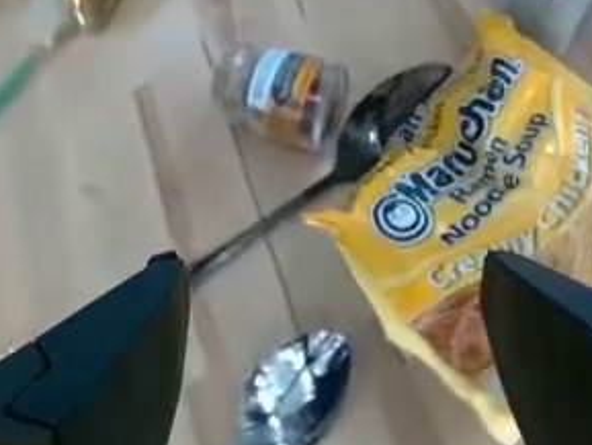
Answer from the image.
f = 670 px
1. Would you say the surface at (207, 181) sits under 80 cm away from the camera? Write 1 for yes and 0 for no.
1
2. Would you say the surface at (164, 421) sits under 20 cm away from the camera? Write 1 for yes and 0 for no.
1
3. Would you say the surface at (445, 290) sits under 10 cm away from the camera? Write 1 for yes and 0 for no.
0
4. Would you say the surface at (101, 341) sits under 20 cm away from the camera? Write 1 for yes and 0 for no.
1
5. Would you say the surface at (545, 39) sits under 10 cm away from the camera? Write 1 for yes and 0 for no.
0
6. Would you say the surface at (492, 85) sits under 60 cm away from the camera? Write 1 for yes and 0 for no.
1
